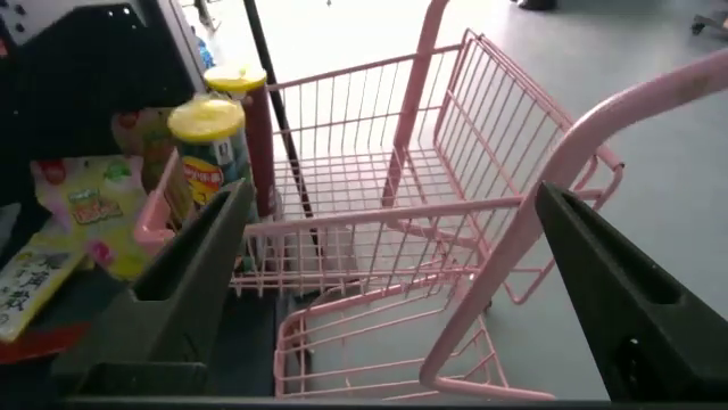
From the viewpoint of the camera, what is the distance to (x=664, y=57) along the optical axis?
217.5cm

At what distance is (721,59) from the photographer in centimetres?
25.3

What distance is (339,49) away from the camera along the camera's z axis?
258.2cm

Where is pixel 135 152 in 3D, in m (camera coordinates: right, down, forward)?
(-0.390, -0.094, 0.646)

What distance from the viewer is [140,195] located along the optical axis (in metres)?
0.525

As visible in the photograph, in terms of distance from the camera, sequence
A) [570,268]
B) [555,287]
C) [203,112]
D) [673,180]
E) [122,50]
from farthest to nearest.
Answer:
[673,180], [555,287], [122,50], [203,112], [570,268]

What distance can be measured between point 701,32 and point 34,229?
343.4 cm

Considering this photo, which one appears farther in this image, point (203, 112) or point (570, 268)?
point (203, 112)

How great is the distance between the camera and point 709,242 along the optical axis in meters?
1.264

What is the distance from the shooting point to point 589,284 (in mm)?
95

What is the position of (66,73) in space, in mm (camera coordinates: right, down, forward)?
(-469, -212, 594)

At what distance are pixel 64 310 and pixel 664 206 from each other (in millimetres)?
1796

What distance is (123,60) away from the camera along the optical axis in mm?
591

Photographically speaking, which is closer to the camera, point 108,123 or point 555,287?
point 108,123

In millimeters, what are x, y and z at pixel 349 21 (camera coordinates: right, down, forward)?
(-84, -1460, 2937)

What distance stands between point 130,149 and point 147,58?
0.525 feet

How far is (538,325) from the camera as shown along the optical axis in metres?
1.068

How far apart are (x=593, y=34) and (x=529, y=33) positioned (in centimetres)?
40.5

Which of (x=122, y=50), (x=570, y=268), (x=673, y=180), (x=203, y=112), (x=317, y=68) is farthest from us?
(x=317, y=68)

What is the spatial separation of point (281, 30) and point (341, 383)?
2.728 m

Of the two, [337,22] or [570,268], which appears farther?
[337,22]

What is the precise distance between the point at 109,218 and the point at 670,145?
2.045 metres

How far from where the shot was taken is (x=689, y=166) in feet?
4.970
